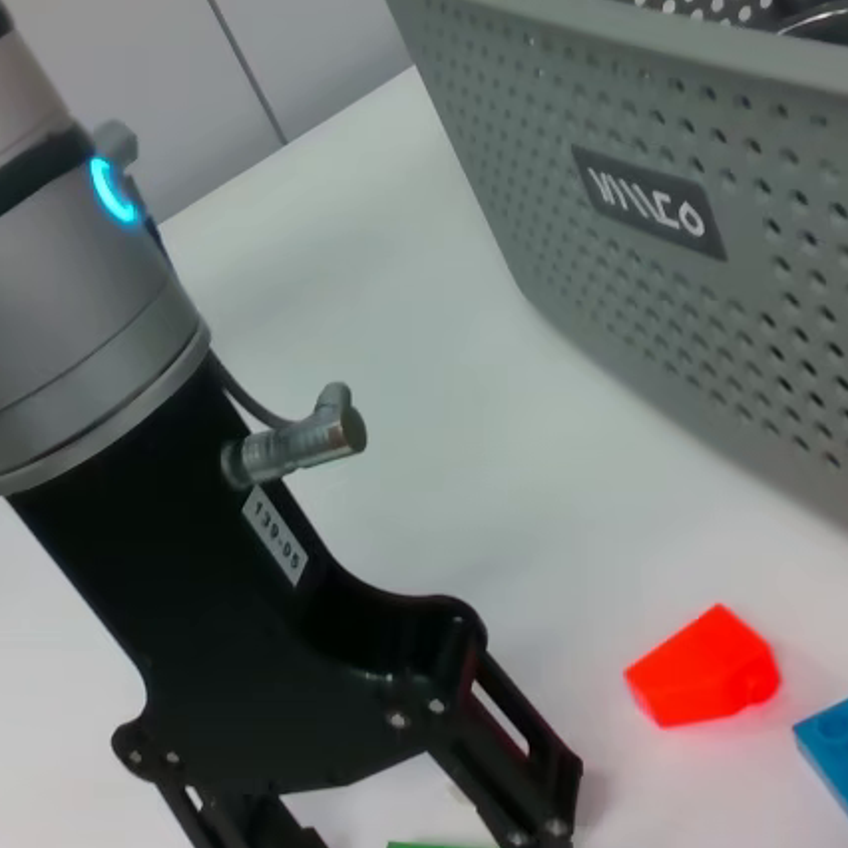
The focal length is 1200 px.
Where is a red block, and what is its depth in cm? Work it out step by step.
Pixel: (699, 665)
Edges: (649, 717), (764, 637)
Size in the image = sqrt((764 - 649)**2 + (717 - 637)**2) = 140 px
Physical size ~ 3.4 cm
Depth = focal length * physical size / size in the image = 1200 * 3.4 / 140 = 29.1 cm
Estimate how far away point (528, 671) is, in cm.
33.7
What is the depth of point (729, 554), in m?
0.34
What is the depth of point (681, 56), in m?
0.23
